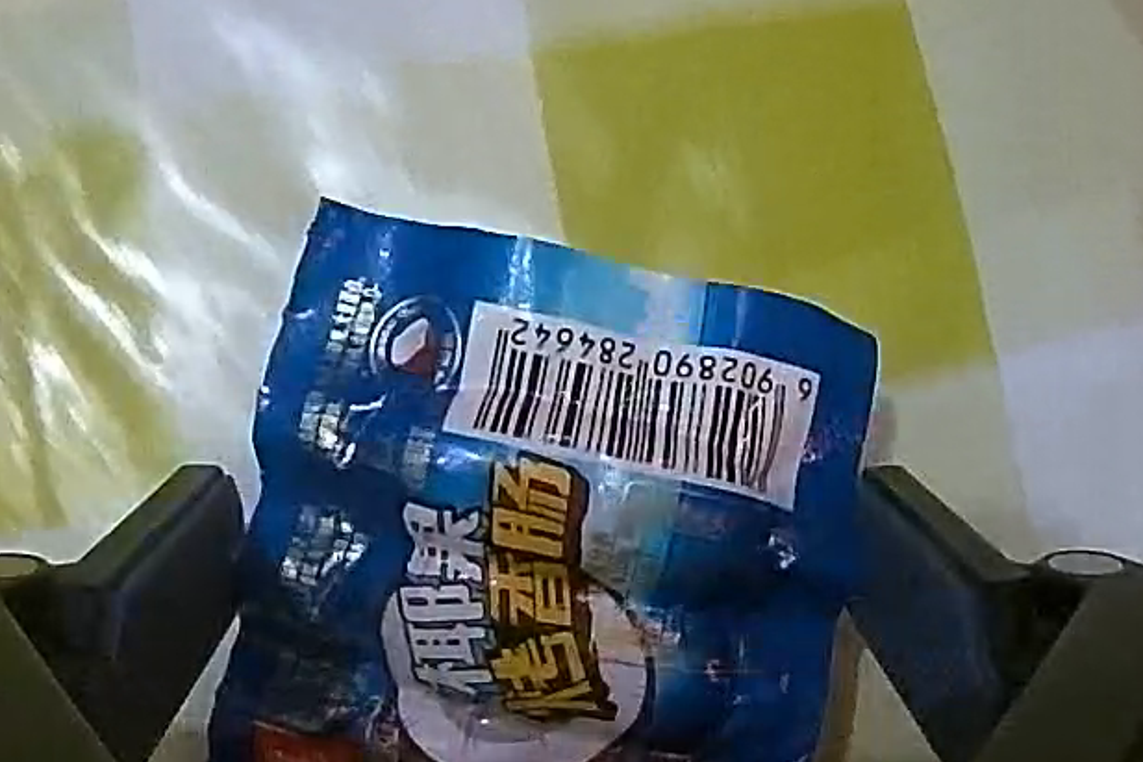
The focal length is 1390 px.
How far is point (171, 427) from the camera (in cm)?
16.9
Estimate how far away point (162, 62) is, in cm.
18.3
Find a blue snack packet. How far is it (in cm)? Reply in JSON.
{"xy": [551, 538], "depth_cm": 13.3}
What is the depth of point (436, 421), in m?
0.136
